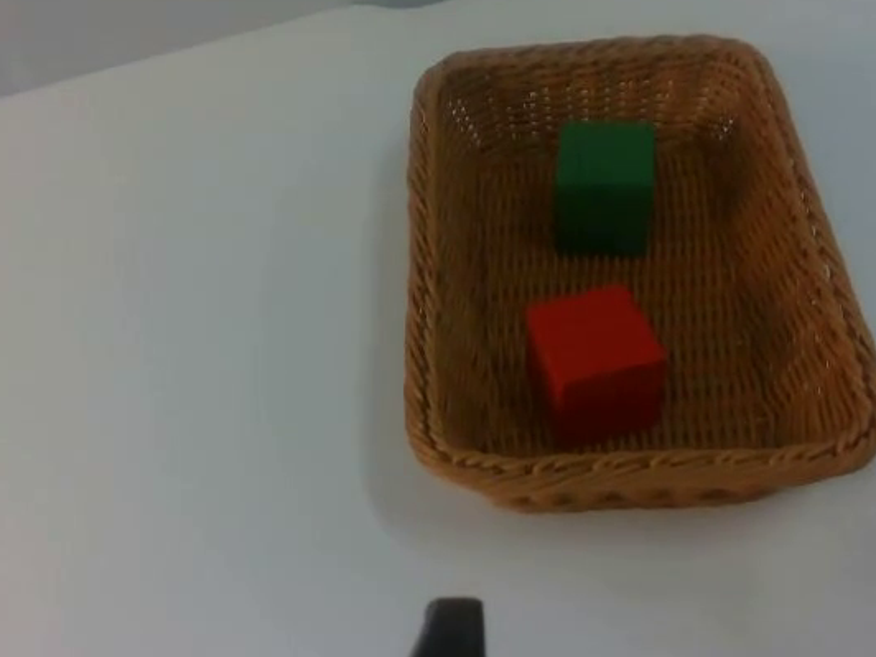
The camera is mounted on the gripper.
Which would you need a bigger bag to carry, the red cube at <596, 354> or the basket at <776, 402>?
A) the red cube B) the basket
B
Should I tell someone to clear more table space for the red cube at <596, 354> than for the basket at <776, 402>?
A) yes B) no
B
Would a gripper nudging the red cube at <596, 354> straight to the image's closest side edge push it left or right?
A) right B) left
A
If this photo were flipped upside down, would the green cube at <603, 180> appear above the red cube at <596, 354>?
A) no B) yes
A
